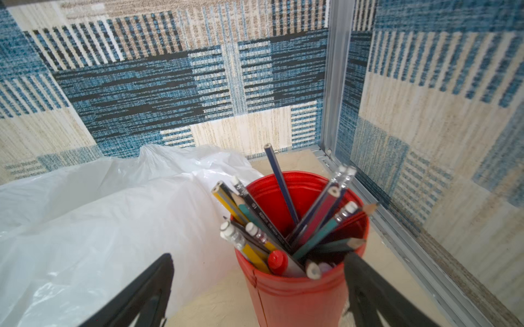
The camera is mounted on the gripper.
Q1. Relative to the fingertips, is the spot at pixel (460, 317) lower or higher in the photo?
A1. The spot at pixel (460, 317) is lower in the photo.

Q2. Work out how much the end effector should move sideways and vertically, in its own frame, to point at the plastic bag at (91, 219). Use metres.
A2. The gripper should go 0.141 m left and 0.021 m down.

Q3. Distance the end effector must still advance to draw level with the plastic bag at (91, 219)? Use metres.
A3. Close to 0.054 m.

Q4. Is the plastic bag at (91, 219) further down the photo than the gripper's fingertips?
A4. No.

